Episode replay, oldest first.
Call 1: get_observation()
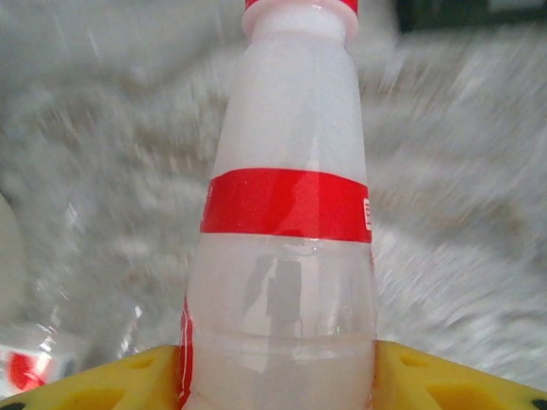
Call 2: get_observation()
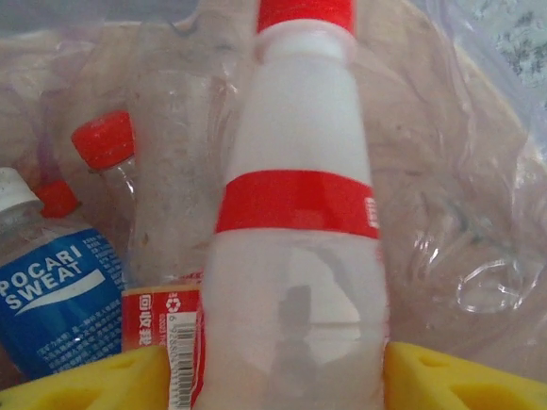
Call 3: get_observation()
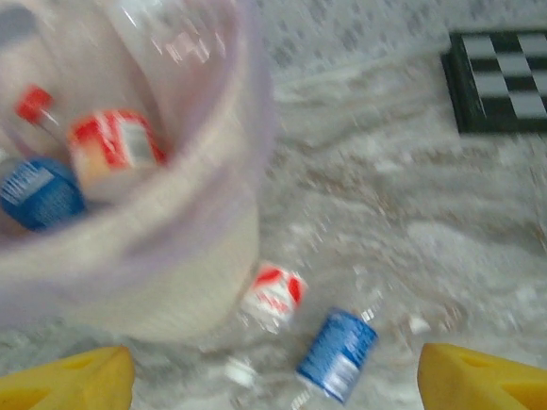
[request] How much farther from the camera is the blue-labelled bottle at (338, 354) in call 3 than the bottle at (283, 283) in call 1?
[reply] 10.9in.
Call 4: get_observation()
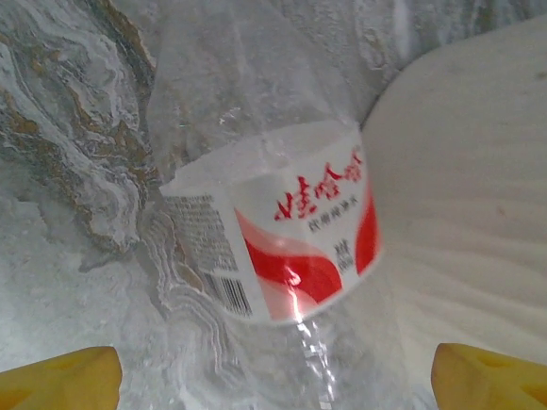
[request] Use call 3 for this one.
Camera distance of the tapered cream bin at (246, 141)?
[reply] 8.1in.
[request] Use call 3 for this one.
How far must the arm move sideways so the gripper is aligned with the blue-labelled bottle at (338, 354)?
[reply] 2.5in right.
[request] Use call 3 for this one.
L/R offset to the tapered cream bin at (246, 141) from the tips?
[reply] 0.6in left.
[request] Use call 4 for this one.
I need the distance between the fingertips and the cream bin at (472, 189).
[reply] 3.9in.
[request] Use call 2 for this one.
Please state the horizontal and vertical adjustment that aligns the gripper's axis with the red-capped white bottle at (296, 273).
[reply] 0.2in right / 1.1in up.
